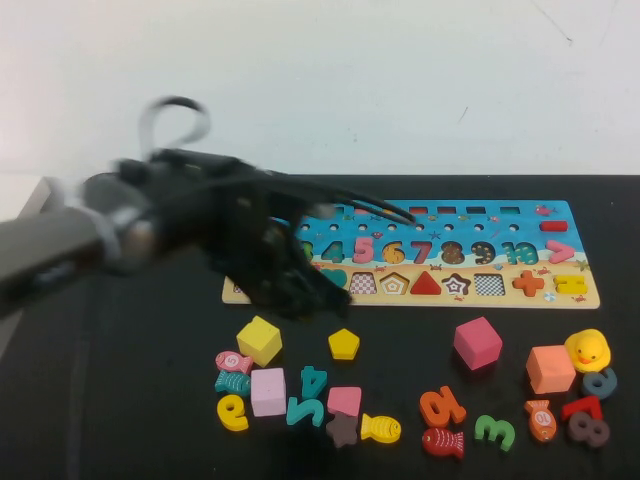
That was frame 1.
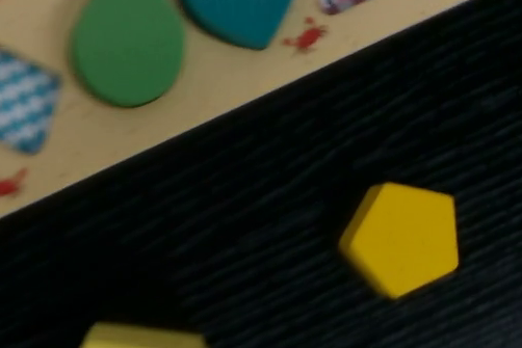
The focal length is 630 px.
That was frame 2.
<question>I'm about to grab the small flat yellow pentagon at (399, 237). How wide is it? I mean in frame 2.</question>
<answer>~3.6 centimetres</answer>
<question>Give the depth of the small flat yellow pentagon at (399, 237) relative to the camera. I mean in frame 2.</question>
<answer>~20.2 centimetres</answer>
